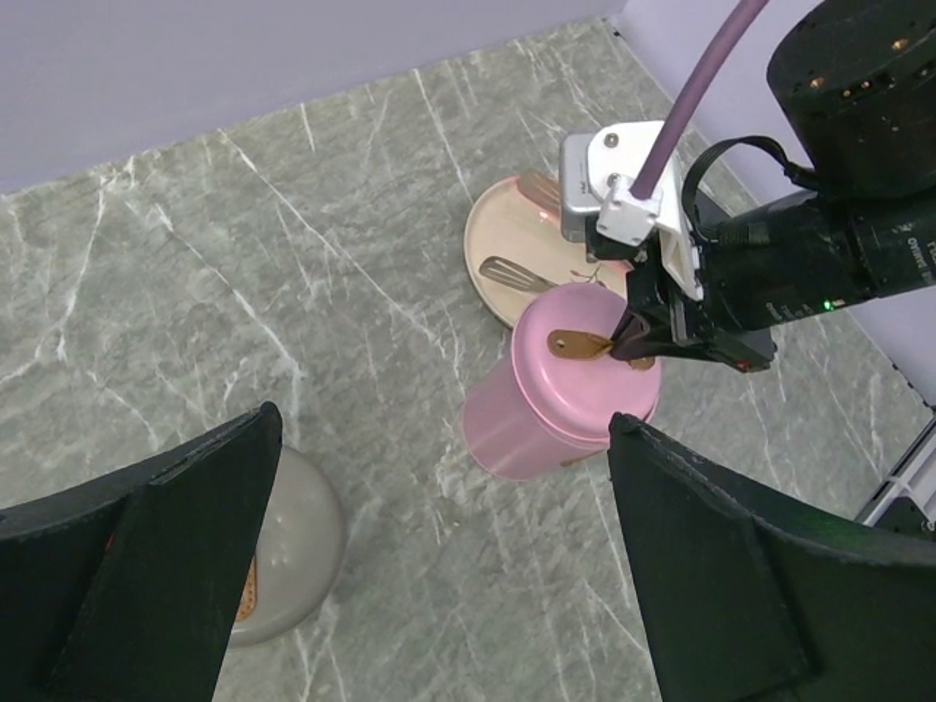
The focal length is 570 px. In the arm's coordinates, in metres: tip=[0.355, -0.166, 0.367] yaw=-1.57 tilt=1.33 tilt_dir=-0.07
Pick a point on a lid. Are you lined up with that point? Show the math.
Lid: pixel (576, 395)
Where the gripper would land if lowered vertically: (337, 553)
Offset right in the picture ≈ 0.128 m
Offset up in the picture ≈ 0.085 m
Picture right, in the arm's axes = (cos(yaw), sin(yaw)) = (cos(-1.57), sin(-1.57)) = (0.001, -1.000)
Picture up, in the arm's axes = (-sin(yaw), cos(yaw)) = (1.000, 0.001)
Move = offset right × picture right + offset up × picture up = 0.128 × (0.001, -1.000) + 0.085 × (1.000, 0.001) = (0.085, -0.128) m
Target = tip + move = (0.355, -0.166) + (0.085, -0.128) = (0.440, -0.294) m
Distance to move = √(0.085² + (-0.128)²) = 0.154 m
Lined up (within 0.02 m)? 0.154 ≥ 0.02, so no
